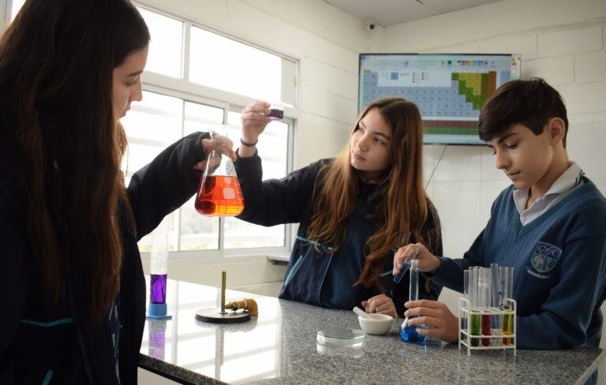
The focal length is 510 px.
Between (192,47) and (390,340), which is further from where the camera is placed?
(192,47)

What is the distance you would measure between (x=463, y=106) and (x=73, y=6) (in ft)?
10.1

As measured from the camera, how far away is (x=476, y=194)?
11.8 feet

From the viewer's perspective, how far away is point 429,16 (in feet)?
12.9

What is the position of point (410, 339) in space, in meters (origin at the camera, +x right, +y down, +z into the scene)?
(0.23, 0.32, 1.10)

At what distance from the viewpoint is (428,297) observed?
1507mm

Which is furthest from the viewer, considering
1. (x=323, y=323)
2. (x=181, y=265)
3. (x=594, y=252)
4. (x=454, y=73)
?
(x=454, y=73)

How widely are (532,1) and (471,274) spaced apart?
3088mm

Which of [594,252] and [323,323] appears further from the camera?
[323,323]

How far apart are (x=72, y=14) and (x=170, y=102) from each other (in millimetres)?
2172

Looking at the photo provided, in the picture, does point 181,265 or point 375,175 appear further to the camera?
point 181,265

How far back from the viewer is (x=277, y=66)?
11.6ft

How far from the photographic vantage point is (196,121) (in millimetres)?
3018

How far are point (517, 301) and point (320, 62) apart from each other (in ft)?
9.58

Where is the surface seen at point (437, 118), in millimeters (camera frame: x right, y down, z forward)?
(935, -513, 3516)

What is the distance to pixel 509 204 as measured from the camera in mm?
1277

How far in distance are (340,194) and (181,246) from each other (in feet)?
5.29

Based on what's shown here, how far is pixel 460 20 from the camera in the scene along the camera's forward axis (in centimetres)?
377

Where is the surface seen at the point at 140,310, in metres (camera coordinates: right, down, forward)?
(-0.30, 0.22, 0.95)

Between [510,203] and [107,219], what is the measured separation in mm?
962

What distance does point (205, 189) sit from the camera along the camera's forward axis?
3.94 ft

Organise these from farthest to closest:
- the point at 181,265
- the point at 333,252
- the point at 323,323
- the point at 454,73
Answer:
the point at 454,73, the point at 181,265, the point at 333,252, the point at 323,323

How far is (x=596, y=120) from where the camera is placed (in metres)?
3.16
